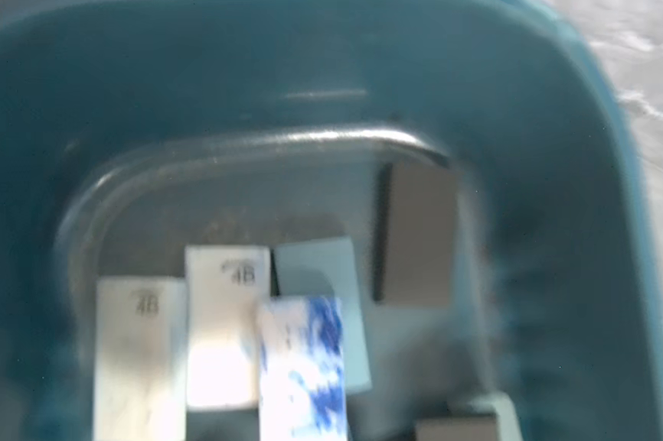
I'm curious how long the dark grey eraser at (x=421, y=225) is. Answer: 1.7 inches.
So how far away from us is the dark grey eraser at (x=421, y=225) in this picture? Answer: 6.5 inches.
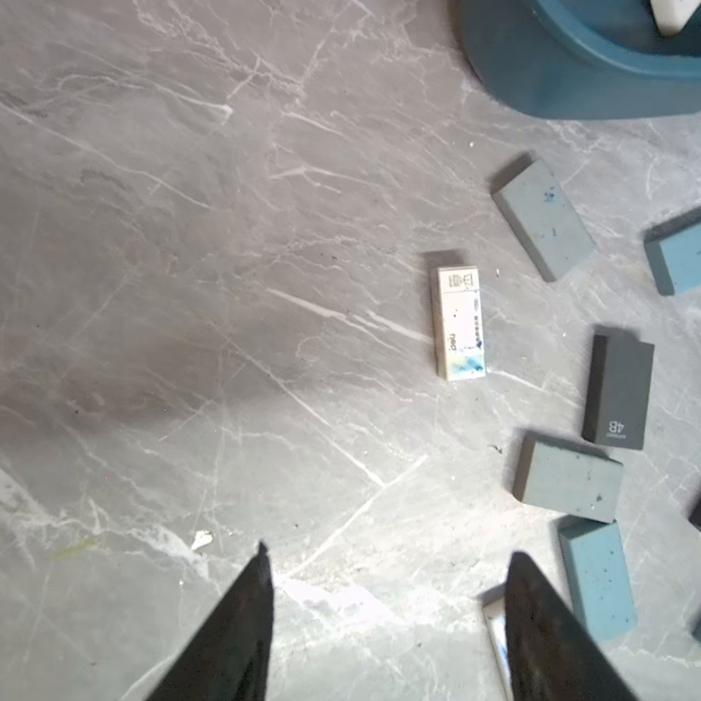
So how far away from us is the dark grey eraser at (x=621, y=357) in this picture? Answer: 8.0 inches.
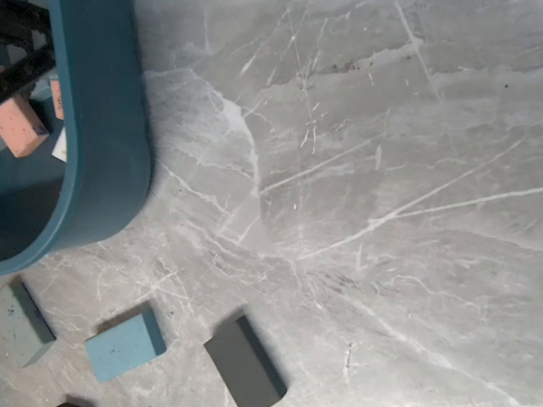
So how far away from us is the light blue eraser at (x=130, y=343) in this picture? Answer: 8.8 inches.
